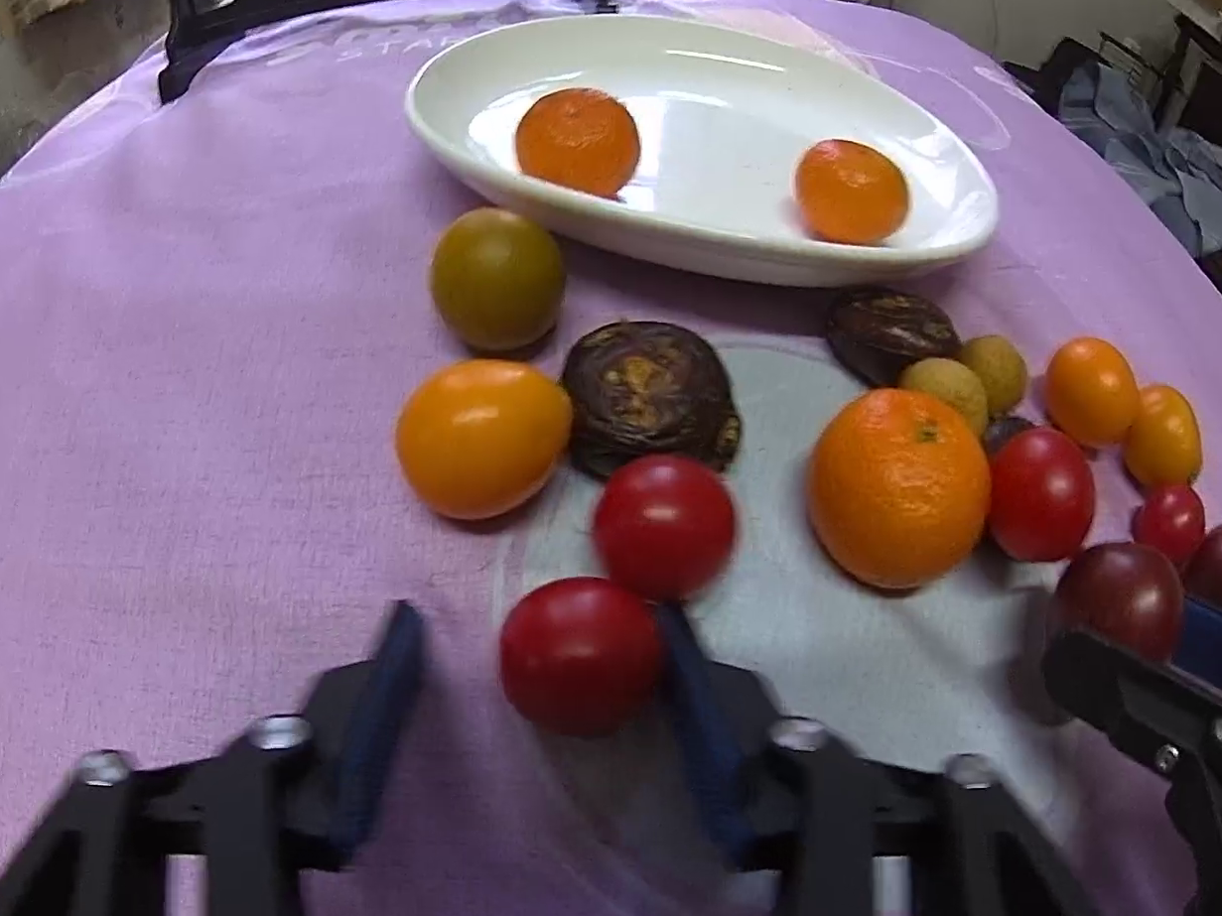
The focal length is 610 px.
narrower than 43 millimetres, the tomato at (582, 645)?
yes
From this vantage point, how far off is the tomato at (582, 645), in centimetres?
roughly 10.1 centimetres
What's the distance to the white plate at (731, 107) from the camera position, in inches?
roughly 10.4 inches
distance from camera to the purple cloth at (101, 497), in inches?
roughly 5.8 inches
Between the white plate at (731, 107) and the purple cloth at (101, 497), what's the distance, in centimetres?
roughly 32.1 centimetres
